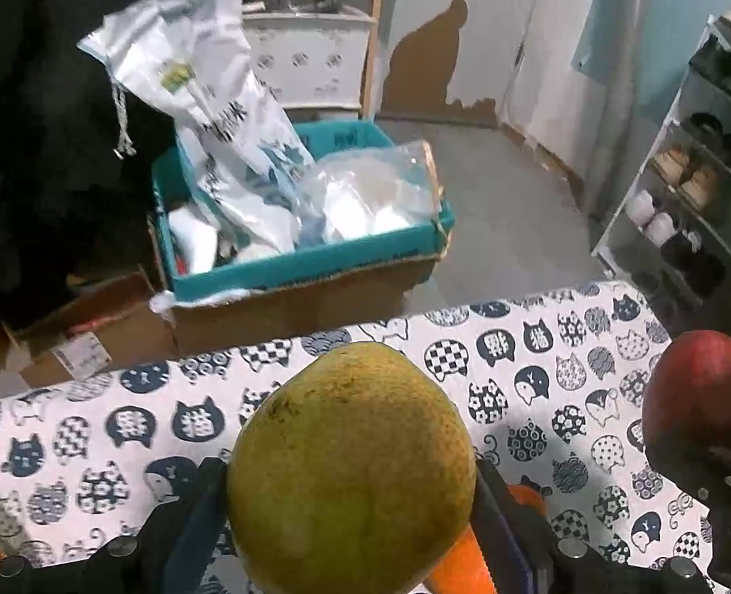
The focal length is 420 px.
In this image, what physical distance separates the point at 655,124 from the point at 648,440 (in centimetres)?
143.3

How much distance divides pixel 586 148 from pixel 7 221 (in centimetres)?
179.1

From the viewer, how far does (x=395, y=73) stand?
146.2 centimetres

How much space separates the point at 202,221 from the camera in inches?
19.24

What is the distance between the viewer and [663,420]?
13.5 cm

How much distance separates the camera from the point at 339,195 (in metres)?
0.495

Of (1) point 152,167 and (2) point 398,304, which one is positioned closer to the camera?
(1) point 152,167

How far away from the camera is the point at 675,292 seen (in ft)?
3.047

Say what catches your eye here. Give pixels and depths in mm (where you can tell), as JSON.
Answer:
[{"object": "apple", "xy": [706, 399]}, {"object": "yellow-green pear", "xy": [351, 480], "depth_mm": 82}, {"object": "cat-print tablecloth", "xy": [226, 433]}, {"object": "teal box", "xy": [300, 271], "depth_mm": 456}]

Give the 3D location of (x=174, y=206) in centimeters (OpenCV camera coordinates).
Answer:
(-25.5, -13.0, 51.4)

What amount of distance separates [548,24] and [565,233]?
0.944 meters

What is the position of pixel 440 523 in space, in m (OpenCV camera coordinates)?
(0.018, 0.051, 0.083)

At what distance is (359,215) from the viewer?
50.0 centimetres

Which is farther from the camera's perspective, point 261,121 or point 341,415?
point 261,121

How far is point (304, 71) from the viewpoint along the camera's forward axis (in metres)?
0.590

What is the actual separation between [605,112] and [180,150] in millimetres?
1398

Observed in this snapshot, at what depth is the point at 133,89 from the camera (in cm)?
31.9

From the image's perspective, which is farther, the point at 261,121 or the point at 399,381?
the point at 261,121
